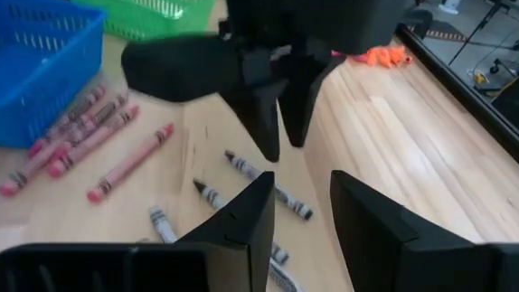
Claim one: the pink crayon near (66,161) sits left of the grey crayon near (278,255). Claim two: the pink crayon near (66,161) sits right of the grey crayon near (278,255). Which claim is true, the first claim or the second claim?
The first claim
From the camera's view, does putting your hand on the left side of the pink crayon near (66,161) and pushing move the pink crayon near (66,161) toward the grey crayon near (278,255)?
Yes
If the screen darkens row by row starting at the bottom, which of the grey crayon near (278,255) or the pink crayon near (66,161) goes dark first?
The grey crayon
